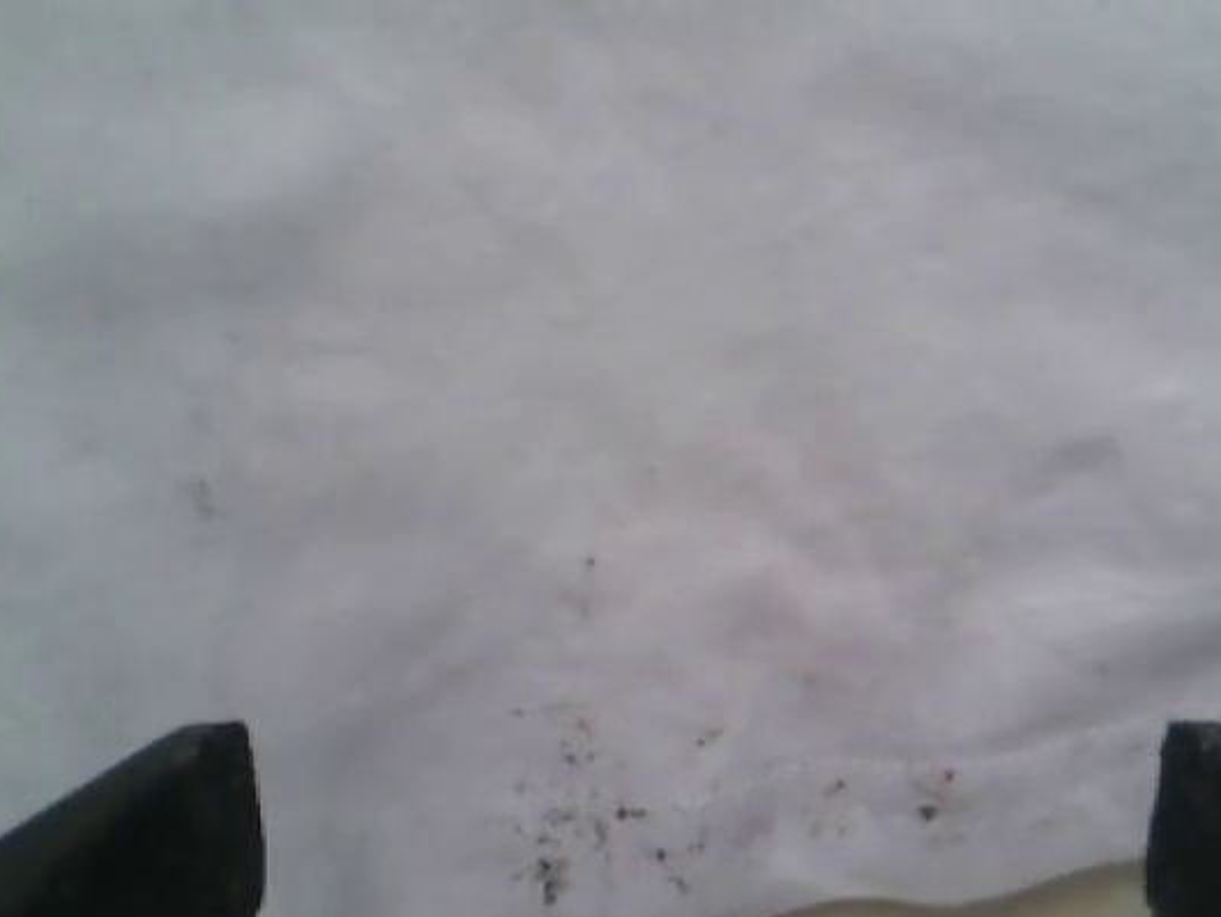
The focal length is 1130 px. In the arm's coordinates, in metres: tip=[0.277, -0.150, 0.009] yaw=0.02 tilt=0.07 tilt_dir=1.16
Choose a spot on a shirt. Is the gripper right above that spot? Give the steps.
Shirt: pixel (706, 577)
Spot straight below the gripper: (708, 703)
Offset right in the picture ≈ 0.000 m
Offset up in the picture ≈ 0.017 m
Picture right, in the arm's axes = (cos(yaw), sin(yaw)) = (cos(0.02), sin(0.02)) = (1.000, 0.020)
Picture up, in the arm's axes = (-sin(yaw), cos(yaw)) = (-0.020, 1.000)
Move = offset right × picture right + offset up × picture up = 0.000 × (1.000, 0.020) + 0.017 × (-0.020, 1.000) = (0.000, 0.017) m
New position = tip + move = (0.277, -0.150) + (0.000, 0.017) = (0.277, -0.133) m
Length of the move = √(0.000² + 0.017²) = 0.017 m
Lined up (within 0.02 m)? 0.017 < 0.02, so yes
